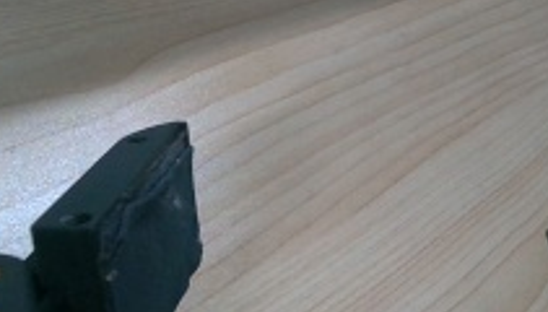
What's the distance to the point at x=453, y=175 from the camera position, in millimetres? Depth: 212 mm.
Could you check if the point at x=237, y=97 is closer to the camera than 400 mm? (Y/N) Y
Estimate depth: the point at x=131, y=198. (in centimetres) About 8.1 cm from the camera.
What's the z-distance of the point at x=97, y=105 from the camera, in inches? 6.5 in from the camera.
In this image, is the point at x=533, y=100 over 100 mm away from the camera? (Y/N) Y
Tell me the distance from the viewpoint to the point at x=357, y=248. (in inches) Maybe 7.1 in.
